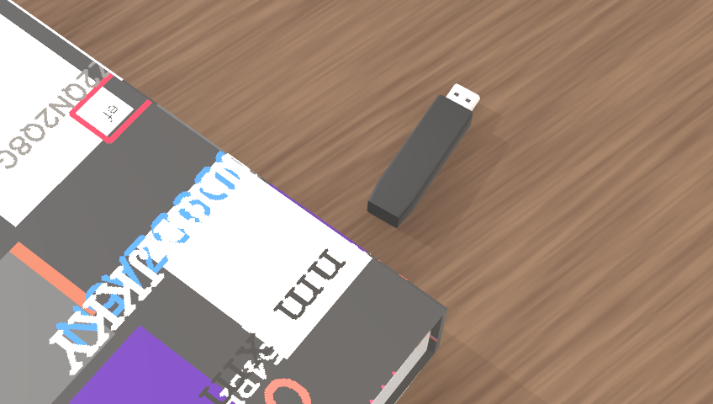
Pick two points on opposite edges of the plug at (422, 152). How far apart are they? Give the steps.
True size ≈ 1.2 cm
Endpoints: (405, 141), (441, 166)
Apparent size = √((441 − 405)² + (166 − 141)²) = 44 px
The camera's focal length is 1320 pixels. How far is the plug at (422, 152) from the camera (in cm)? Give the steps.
Distance from the camera = focal length × true size ÷ apparent size = 1320 × 1.2 ÷ 44 = 36.0 cm
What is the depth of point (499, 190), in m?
0.36
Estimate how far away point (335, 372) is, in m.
0.30
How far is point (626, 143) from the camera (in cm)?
36.5
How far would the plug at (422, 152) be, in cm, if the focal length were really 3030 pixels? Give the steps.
Distance from the camera = focal length × true size ÷ apparent size = 3030 × 1.2 ÷ 44 = 82.6 cm
